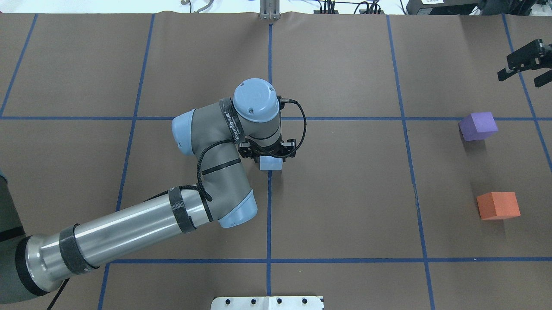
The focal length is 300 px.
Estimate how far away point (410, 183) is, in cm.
83.0
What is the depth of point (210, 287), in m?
0.734
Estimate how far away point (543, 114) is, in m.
0.909
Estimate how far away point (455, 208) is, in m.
0.814
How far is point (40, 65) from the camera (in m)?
0.947
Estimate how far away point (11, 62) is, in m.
0.947
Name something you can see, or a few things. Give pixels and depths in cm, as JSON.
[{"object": "aluminium frame post", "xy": [269, 9], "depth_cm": 99.2}]
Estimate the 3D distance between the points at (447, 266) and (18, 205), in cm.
111.9
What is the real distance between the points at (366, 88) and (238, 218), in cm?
62.4
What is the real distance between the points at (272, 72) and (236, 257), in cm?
56.3
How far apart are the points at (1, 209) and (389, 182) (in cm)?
81.9
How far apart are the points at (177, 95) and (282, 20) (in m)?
0.438
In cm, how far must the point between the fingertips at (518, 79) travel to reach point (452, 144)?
27.8
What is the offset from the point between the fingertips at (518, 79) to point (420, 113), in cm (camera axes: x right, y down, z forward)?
-7.3, 3.2, 27.7
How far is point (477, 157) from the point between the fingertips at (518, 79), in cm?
29.2
